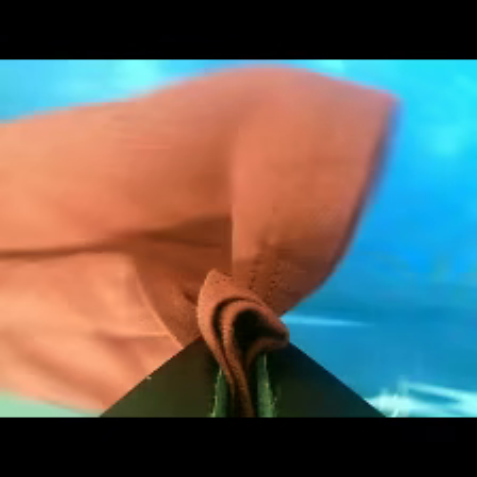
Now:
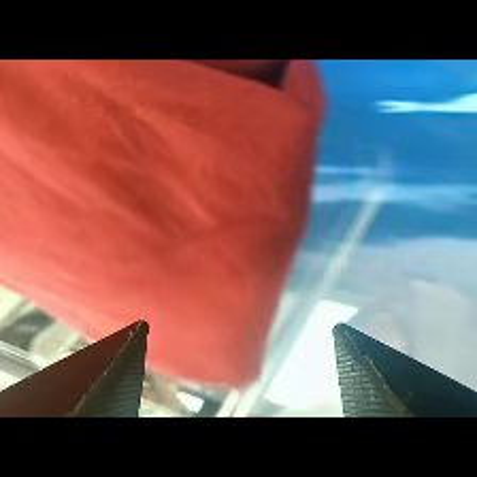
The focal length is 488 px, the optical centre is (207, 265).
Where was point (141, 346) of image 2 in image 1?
on the gripper
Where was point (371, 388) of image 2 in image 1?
on the gripper
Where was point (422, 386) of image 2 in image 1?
on the gripper
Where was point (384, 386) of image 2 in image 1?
on the gripper
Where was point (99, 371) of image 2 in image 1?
on the gripper
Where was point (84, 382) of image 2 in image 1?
on the gripper
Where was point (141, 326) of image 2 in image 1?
on the gripper
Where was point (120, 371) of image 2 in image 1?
on the gripper
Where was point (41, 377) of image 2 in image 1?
on the gripper
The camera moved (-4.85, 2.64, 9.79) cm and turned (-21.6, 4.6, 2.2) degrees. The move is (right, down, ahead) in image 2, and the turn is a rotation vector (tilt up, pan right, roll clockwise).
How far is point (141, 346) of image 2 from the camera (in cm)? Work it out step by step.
In image 1: it moves with the camera, so can't triangulate
Depth ≈ 15.9 cm
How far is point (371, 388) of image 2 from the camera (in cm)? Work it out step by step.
In image 1: it moves with the camera, so can't triangulate
Depth ≈ 13.9 cm
